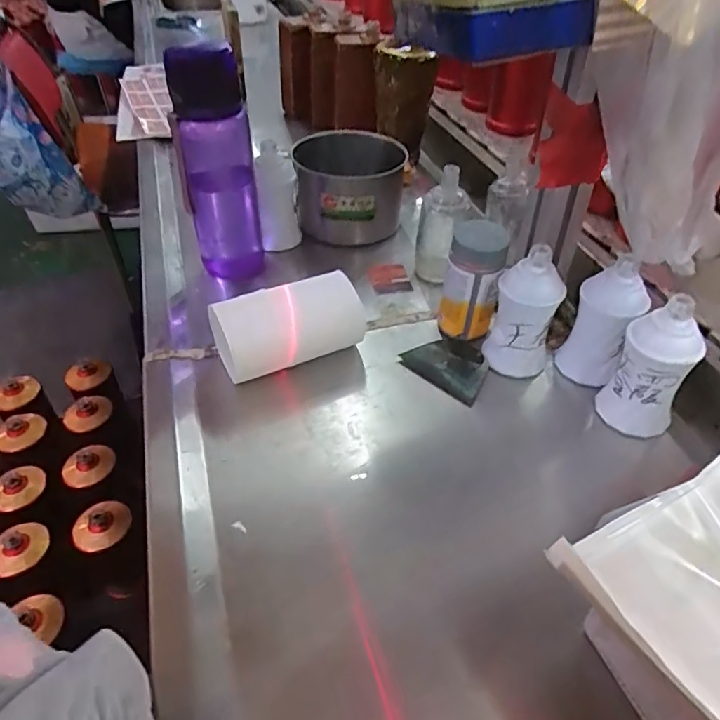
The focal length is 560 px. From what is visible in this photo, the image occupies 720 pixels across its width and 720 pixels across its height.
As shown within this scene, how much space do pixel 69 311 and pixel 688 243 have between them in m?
1.66

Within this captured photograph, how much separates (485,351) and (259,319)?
0.693 feet

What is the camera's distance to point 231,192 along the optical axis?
603 millimetres

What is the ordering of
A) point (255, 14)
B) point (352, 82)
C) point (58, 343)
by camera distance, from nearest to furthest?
point (352, 82), point (255, 14), point (58, 343)

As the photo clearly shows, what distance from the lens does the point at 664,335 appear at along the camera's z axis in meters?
0.42

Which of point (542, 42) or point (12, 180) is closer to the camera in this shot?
point (542, 42)

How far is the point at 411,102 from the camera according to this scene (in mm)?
805

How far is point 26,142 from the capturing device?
3.782 ft

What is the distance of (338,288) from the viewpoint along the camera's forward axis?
1.805 feet

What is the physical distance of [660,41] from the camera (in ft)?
1.12

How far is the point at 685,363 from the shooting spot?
420 mm

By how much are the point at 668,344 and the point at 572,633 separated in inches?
8.59

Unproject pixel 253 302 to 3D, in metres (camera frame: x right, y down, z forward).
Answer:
(-0.096, -0.051, 0.504)

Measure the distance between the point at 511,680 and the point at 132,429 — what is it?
31.97 inches

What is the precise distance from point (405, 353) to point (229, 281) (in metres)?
0.23

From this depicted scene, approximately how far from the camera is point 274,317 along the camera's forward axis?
51.3 cm

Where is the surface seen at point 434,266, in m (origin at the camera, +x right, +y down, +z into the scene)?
(0.087, -0.108, 0.649)

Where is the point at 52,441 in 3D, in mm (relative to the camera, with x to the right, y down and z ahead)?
(-557, 147, 1016)

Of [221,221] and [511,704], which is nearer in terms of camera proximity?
[511,704]

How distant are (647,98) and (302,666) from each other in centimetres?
41.5

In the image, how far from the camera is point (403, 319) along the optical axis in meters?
0.59

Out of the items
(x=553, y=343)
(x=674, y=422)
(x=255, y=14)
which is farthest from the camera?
(x=255, y=14)

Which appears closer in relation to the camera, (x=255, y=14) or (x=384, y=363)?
(x=384, y=363)
